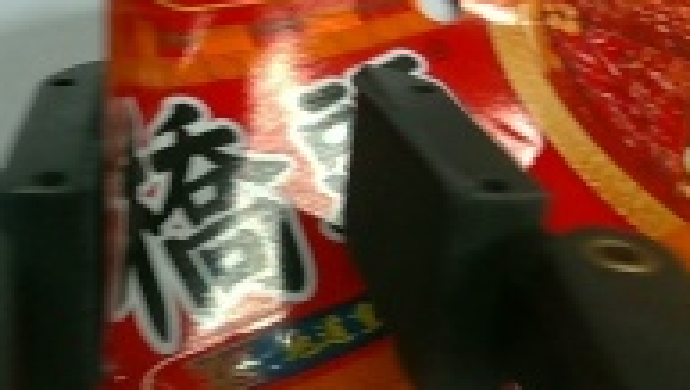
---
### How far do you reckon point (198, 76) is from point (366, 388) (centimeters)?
5.1 centimetres.

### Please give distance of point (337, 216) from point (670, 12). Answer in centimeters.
8.0 centimetres.

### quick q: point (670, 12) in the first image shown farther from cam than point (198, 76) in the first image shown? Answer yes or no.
Yes.

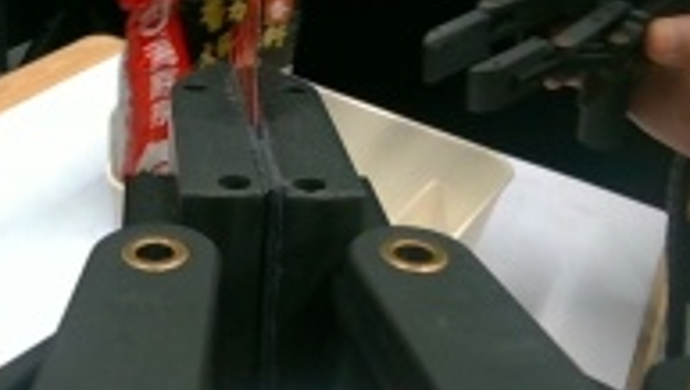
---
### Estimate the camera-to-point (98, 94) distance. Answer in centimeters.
68.8 centimetres.

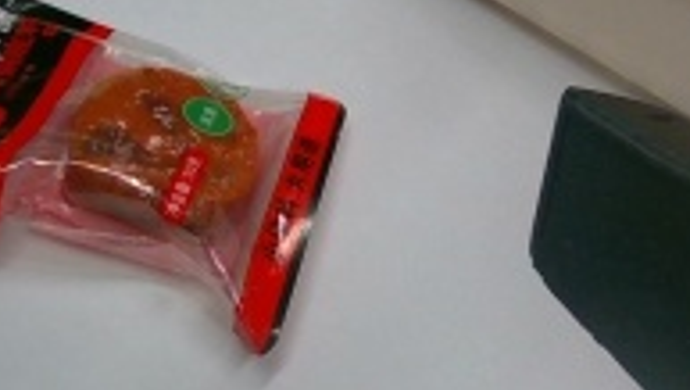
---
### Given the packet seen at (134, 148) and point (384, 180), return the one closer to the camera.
The packet seen at (134, 148).

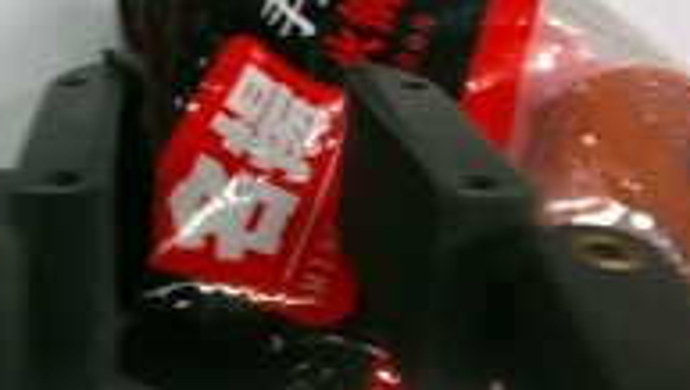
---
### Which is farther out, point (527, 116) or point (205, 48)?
Point (527, 116).

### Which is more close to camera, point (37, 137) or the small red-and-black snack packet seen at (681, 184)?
Point (37, 137).

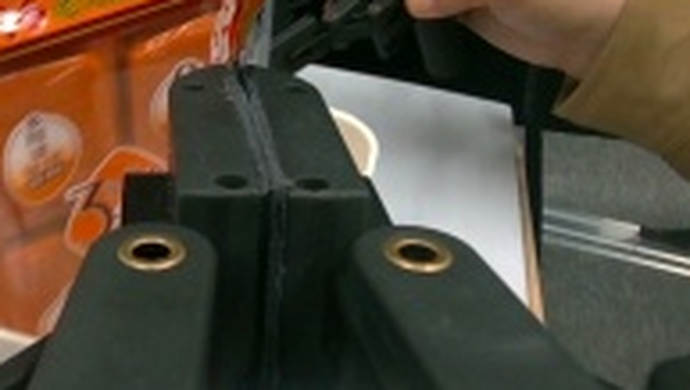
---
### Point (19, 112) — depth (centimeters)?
26.2 centimetres.

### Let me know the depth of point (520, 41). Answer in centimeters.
45.2 centimetres.

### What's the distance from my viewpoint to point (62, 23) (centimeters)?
26.2 centimetres.

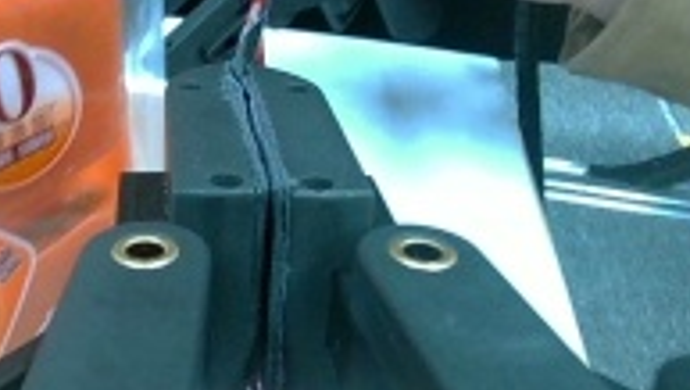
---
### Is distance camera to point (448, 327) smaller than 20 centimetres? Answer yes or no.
Yes.

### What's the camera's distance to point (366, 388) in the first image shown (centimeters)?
8.9 centimetres.

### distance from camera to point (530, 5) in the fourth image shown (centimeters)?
15.2 centimetres.

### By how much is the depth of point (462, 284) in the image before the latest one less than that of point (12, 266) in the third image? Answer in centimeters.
13.3 centimetres.

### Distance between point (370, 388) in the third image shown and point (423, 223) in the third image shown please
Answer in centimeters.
6.6 centimetres.

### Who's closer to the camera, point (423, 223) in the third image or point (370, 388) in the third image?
Point (370, 388) in the third image.

